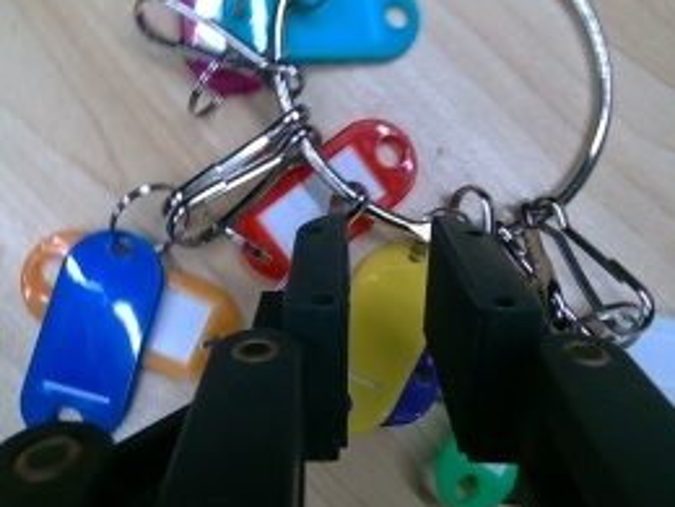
The blue tag seen at (102,302) — how long is it? Measure in cm. Answer: 3.7 centimeters.
Give the 3D distance separating the yellow tag seen at (390,276) and the red tag seen at (372,152). Measure in cm. Answer: 3.5 centimeters.
how wide would u say the blue tag seen at (102,302) is
Measure in cm. Answer: 2.0 centimeters.
What's the z-distance of the blue tag seen at (102,302) from the camera? Measure in cm. Answer: 11.8 centimeters.
I need to know which is nearer the camera, the red tag seen at (372,152) or the yellow tag seen at (390,276). Answer: The yellow tag.
